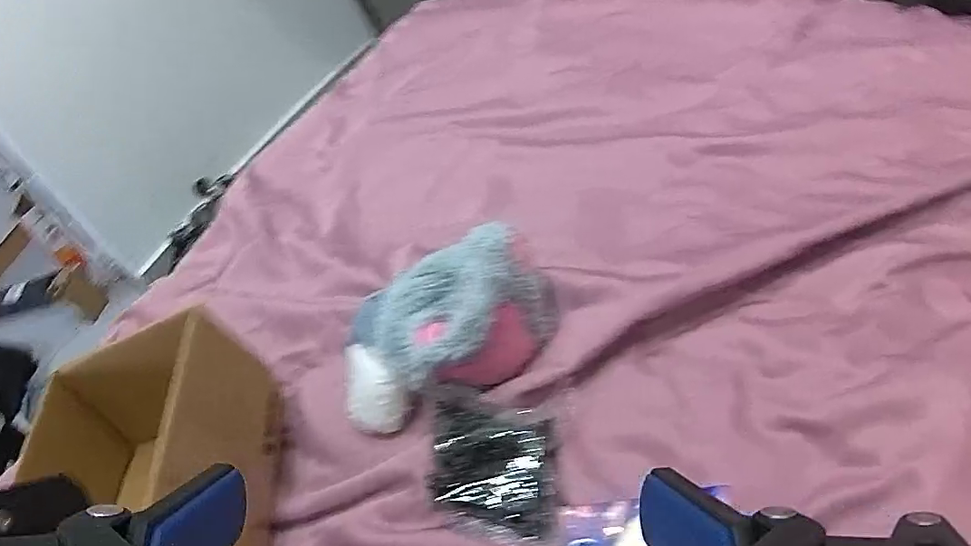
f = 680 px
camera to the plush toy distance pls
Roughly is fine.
32 cm
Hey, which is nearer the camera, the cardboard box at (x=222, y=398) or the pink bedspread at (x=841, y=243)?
The pink bedspread
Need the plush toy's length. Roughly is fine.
12 cm
